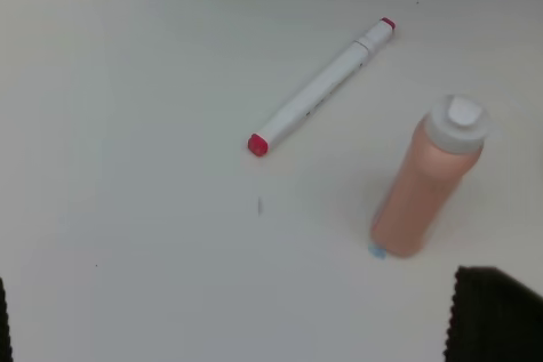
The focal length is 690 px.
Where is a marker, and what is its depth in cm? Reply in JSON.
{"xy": [325, 86], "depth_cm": 46.3}
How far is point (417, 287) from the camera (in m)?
0.418
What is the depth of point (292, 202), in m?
0.432
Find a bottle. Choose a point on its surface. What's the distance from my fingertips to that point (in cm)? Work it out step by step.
Where the fingertips would meet: at (228, 294), depth ≈ 12.4 cm
Bottle: at (425, 185), depth ≈ 35.0 cm
Forward = object depth − fingertip depth = 35.0 − 12.4 = 22.6 cm
Right of the fingertips ≈ 10.5 cm
Down from the fingertips ≈ 0.0 cm
Straight-line distance = √(forward² + right² + down²) = √(22.6² + 10.5² + 0.0²) = 24.9 cm
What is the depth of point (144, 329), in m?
0.387
